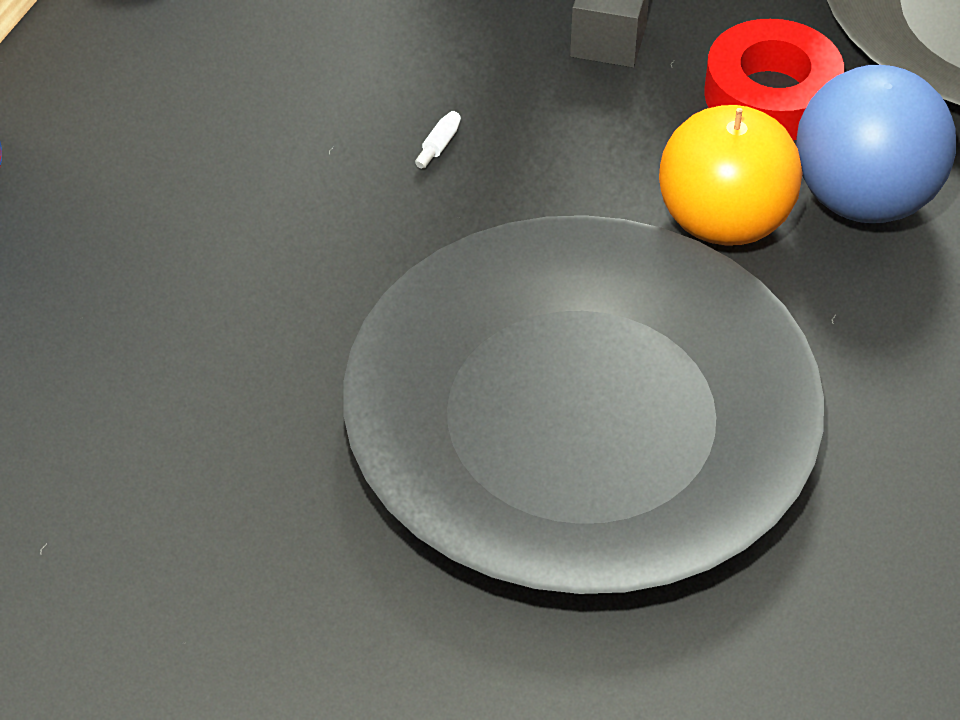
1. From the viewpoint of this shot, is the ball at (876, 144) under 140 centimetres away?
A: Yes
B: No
A: Yes
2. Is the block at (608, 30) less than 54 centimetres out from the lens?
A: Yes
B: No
B: No
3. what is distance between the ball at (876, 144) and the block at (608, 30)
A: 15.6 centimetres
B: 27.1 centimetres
A: 15.6 centimetres
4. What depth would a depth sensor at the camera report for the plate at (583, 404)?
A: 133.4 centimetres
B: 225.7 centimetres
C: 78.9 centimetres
C: 78.9 centimetres
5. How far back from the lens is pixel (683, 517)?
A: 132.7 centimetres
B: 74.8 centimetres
B: 74.8 centimetres
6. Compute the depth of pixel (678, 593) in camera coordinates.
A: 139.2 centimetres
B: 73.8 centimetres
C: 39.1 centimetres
B: 73.8 centimetres
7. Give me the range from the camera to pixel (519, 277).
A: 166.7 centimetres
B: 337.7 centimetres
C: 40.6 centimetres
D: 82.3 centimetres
D: 82.3 centimetres
